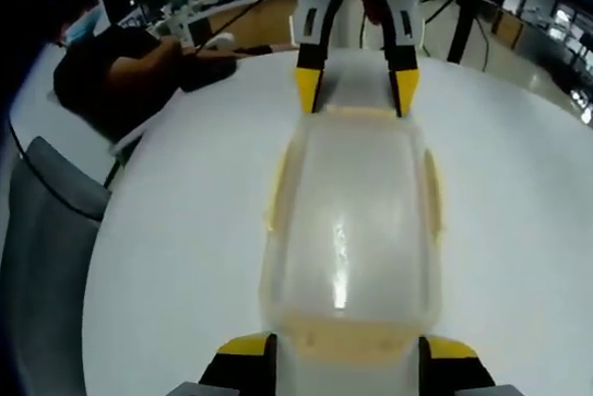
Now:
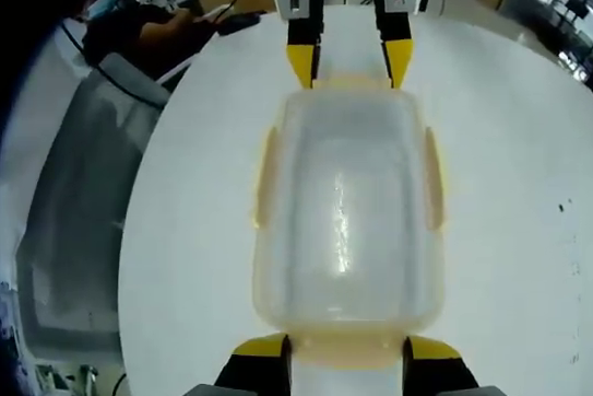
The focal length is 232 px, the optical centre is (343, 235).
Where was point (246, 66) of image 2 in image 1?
[186, 181]
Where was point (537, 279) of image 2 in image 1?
out of view
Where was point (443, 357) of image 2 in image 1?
on the gripper
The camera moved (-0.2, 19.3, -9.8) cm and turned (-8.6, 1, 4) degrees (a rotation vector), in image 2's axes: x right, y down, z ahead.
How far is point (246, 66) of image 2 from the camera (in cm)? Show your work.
Same point in image 1: (186, 181)
Lens distortion: too large to triangulate
Depth ≈ 26.0 cm
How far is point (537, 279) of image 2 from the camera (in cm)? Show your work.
Same point in image 1: out of view, so can't triangulate
Depth ≈ 18.2 cm
